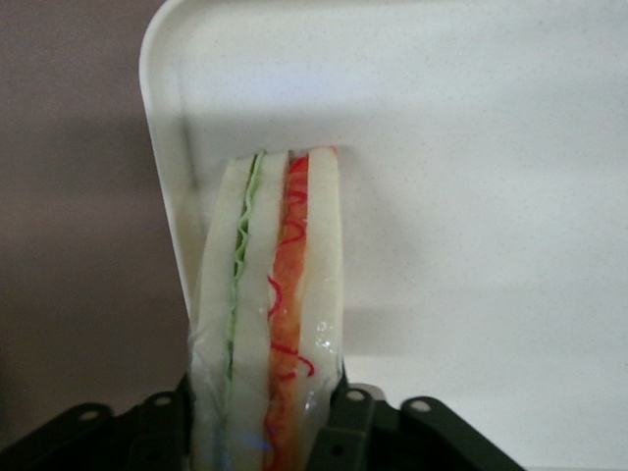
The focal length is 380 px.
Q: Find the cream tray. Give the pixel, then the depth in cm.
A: (470,196), 16.8 centimeters
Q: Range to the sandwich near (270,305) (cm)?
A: 11.9
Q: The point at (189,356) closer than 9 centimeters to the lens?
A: Nope
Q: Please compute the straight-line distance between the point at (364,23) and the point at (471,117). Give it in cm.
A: 5.7
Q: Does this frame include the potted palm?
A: Nope
